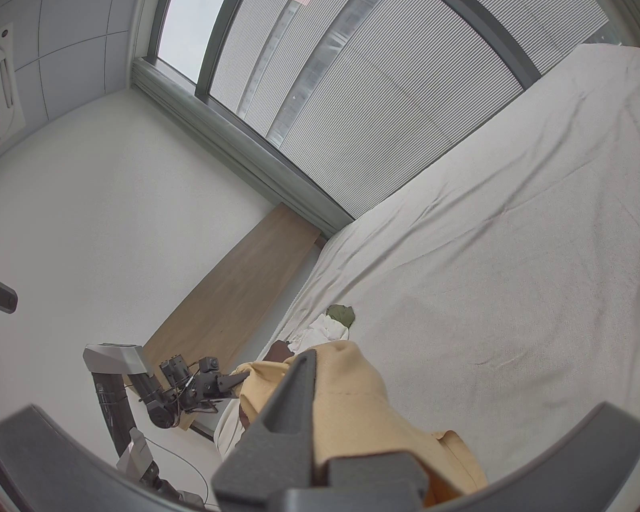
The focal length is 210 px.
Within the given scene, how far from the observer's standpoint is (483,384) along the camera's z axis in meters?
0.208

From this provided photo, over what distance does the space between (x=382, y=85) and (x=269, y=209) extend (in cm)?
113.3

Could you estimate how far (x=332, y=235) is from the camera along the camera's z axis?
5.175ft

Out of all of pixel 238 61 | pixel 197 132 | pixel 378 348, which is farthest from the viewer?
pixel 197 132

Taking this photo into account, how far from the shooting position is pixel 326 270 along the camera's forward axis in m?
1.120

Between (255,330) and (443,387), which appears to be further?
(255,330)

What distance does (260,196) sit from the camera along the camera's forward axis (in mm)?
1562

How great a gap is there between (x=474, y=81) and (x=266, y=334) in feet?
5.629

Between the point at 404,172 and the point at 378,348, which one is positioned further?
the point at 404,172

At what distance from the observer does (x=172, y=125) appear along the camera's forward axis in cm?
133.0

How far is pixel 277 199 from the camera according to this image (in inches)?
60.06

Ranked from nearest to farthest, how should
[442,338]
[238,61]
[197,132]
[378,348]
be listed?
[442,338], [378,348], [238,61], [197,132]

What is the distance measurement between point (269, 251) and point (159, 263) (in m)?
0.665

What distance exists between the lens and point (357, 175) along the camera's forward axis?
4.215 feet

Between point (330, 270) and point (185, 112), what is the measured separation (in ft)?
5.188

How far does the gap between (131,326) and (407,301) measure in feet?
3.946

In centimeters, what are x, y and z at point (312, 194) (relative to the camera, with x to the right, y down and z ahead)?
(-4.9, -42.0, 138.3)

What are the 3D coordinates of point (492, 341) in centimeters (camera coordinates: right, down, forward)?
(24.9, 12.7, 23.8)

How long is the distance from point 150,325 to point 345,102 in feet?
5.221

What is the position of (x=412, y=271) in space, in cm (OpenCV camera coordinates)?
(24.2, 4.1, 51.7)

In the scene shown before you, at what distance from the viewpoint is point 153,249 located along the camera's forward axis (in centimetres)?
97.8

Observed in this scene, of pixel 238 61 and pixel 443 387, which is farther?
pixel 238 61

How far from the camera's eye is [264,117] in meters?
1.262
